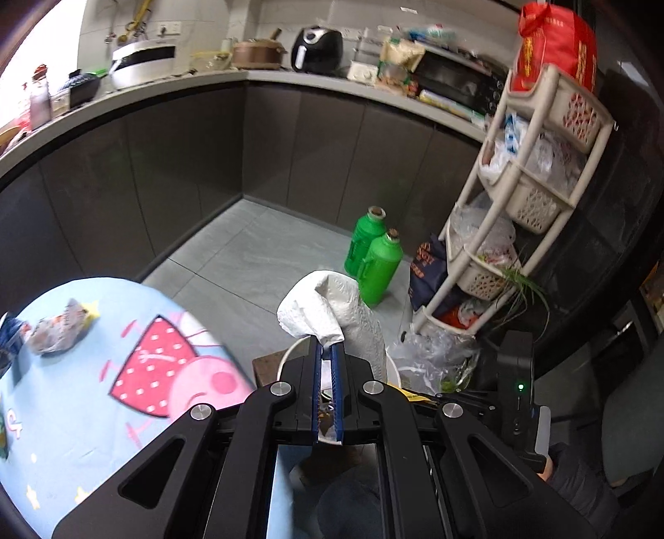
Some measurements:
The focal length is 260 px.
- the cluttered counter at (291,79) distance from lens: 88.6 centimeters
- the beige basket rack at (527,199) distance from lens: 45.7 centimeters
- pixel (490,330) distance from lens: 74.2 centimeters
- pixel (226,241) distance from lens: 120.8 centimeters
